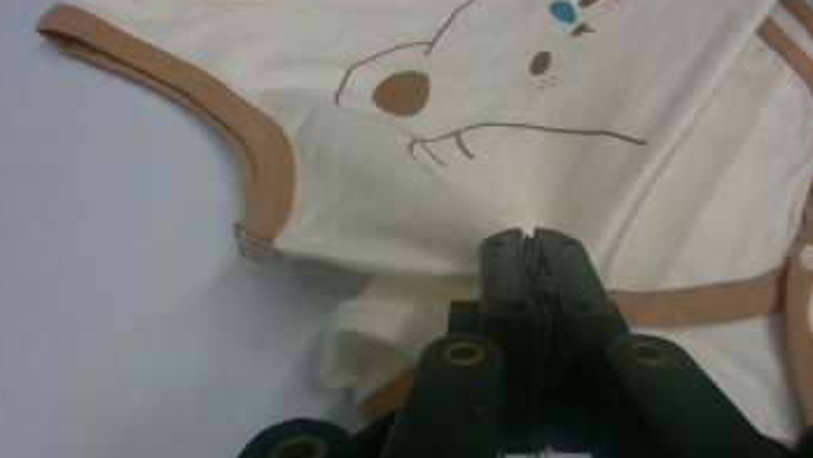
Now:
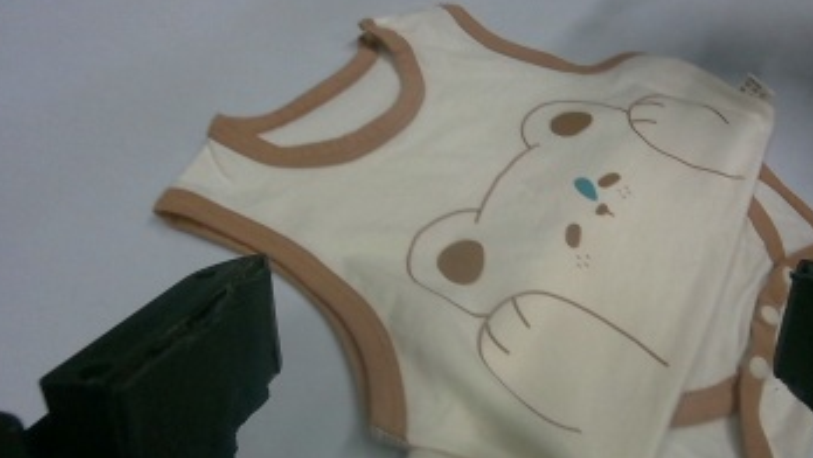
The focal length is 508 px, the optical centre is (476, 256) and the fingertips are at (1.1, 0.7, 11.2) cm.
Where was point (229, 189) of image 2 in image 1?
[134, 15]
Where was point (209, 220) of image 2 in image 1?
[102, 44]
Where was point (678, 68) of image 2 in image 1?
out of view
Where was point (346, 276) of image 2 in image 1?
[261, 106]
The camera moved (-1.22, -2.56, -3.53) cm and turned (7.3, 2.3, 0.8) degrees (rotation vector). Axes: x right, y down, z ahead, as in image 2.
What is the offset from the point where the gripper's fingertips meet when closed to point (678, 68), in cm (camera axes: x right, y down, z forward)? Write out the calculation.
In image 1: out of view, so can't triangulate
Depth ≈ 30.6 cm
Right of the camera ≈ 12.3 cm
Down from the camera ≈ -11.4 cm
From the fingertips = (right, down, depth) − fingertips = (12.3, -11.4, 30.6) − (1.1, 0.7, 11.2) = (11.2, -12.1, 19.4) cm
Between the fingers? no
